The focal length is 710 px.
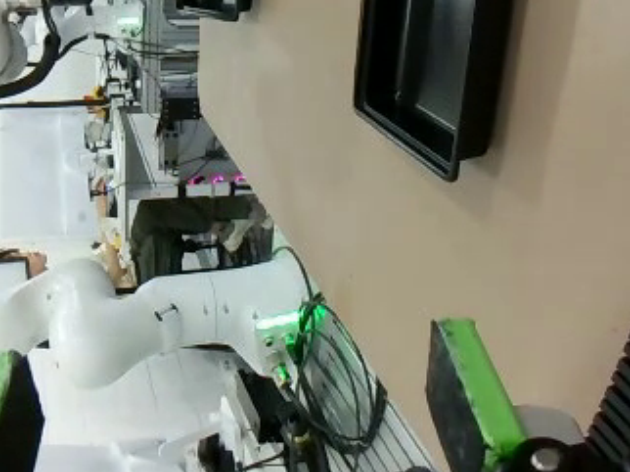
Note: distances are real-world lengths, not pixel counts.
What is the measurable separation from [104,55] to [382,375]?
2721mm

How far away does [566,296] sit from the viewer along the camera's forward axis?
1.148 ft

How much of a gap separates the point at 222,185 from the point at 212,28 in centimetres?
211.1

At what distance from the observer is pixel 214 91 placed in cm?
99.5

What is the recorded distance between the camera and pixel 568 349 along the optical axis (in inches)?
13.83

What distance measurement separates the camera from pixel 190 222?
2922 millimetres

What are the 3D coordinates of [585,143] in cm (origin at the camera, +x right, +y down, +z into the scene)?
(13.2, -4.2, 32.4)

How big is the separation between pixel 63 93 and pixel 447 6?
292.1 centimetres

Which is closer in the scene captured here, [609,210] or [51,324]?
[609,210]

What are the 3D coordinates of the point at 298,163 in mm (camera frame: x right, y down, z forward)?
(-16, -72, 701)

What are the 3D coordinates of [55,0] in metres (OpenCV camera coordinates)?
(-0.320, -0.288, 0.802)

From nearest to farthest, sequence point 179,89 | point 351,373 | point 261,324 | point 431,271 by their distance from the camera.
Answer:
point 431,271
point 351,373
point 261,324
point 179,89

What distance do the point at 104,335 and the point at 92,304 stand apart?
4.7 centimetres

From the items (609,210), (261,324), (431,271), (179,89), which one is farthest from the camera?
(179,89)

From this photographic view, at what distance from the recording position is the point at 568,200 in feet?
1.119

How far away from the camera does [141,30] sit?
242.1 centimetres

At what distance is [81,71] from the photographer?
304.9cm

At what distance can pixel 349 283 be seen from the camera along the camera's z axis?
606 millimetres

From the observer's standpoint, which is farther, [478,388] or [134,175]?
[134,175]

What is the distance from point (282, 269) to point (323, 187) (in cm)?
48.3

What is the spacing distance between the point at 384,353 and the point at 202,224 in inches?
97.39

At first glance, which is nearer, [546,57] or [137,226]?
[546,57]

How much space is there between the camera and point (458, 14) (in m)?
0.410
